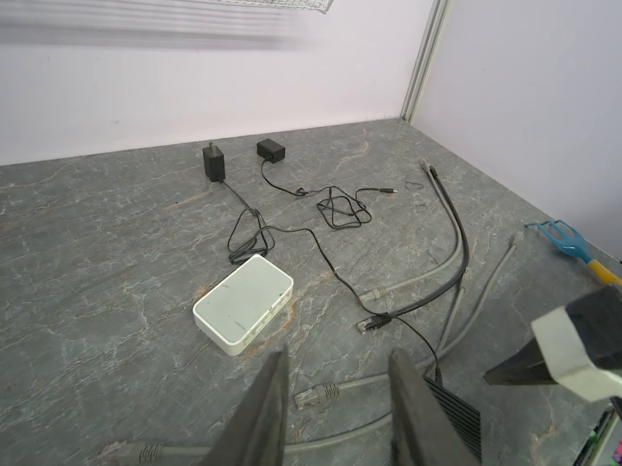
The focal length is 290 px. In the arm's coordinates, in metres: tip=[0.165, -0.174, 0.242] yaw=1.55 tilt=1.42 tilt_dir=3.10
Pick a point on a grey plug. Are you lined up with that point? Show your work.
Grey plug: pixel (310, 395)
Where the gripper would land if lowered vertically: below the picture
Gap right in the picture ≈ 0.020 m
Gap up in the picture ≈ 0.085 m
Picture right, in the arm's axes = (cos(yaw), sin(yaw)) = (cos(1.55), sin(1.55)) = (0.021, 1.000)
Picture up, in the arm's axes = (-sin(yaw), cos(yaw)) = (-1.000, 0.021)
Move = gap right · picture right + gap up · picture up = 0.020 · (0.021, 1.000) + 0.085 · (-1.000, 0.021) = (-0.085, 0.022) m
Goal = tip + move = (0.165, -0.174) + (-0.085, 0.022) = (0.080, -0.152) m
Length of the move = √((-0.085)² + 0.022²) = 0.088 m
Lined up (within 0.02 m)? 0.088 ≥ 0.02, so no
